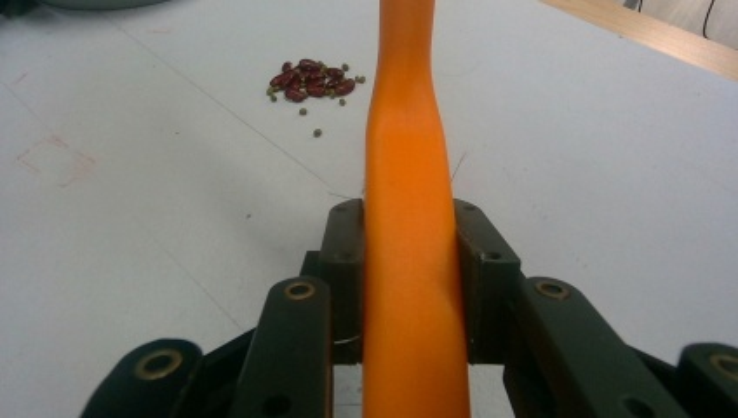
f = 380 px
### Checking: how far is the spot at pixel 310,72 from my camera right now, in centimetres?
28.2

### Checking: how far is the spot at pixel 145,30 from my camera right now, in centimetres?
31.0

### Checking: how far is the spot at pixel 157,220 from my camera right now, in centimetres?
21.6

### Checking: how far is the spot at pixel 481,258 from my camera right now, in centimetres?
7.6

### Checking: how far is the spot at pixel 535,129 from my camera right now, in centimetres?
27.0

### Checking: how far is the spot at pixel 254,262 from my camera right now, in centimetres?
20.5

